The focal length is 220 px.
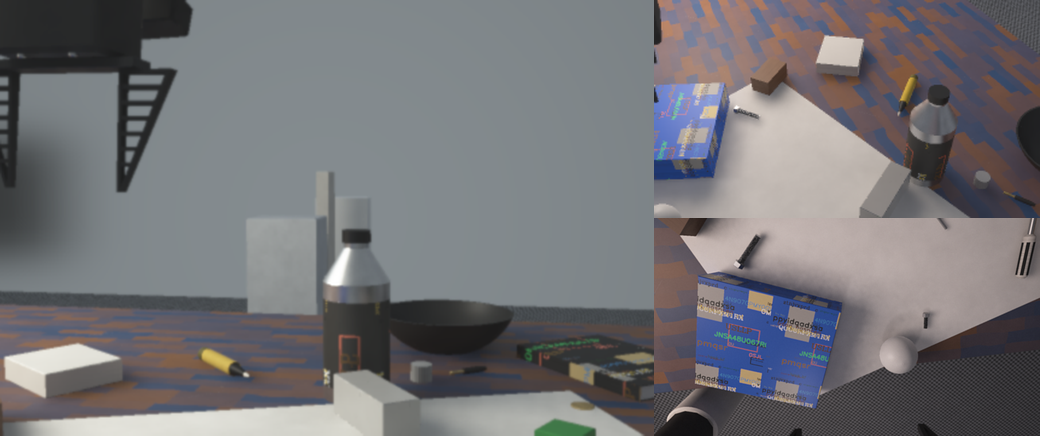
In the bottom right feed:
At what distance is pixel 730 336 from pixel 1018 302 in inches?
16.75

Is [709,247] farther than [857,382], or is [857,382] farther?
[857,382]

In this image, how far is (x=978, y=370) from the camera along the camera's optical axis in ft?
3.82

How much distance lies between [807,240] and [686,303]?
0.21 metres

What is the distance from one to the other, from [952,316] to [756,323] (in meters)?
0.29

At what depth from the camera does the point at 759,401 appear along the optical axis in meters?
1.23

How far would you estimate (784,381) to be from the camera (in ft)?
1.08

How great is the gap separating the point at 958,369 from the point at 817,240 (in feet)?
3.64

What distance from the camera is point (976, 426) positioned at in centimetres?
129.2

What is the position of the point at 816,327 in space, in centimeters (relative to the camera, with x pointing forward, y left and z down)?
(30.0, 4.2, 0.1)

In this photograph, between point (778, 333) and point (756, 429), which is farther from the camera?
point (756, 429)

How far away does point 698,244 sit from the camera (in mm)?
310

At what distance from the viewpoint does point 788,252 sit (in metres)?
0.31

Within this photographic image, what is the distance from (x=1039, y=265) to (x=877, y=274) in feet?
0.76

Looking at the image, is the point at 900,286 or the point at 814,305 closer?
the point at 814,305

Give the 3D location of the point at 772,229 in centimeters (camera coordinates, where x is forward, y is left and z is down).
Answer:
(30.4, 10.2, -13.4)

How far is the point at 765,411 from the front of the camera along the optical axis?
125.4cm

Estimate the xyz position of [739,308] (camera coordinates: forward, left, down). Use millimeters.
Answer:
(291, 140, -25)

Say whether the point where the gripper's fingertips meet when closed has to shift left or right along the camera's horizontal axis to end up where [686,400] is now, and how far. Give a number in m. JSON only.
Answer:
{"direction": "left", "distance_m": 0.299}

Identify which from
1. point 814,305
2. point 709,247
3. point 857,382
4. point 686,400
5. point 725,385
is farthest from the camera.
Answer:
point 857,382

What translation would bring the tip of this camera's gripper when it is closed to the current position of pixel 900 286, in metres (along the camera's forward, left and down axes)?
(0.192, -0.072, -0.124)

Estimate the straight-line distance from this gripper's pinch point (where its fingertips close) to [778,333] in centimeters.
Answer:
20.1

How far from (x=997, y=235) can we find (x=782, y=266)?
0.30 metres

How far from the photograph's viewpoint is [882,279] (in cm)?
32.7

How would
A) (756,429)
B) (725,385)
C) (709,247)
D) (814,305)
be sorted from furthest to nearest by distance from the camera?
1. (756,429)
2. (725,385)
3. (709,247)
4. (814,305)

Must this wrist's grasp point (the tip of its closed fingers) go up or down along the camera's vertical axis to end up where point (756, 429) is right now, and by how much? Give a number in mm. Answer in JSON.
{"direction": "down", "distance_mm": 537}

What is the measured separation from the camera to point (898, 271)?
323 millimetres
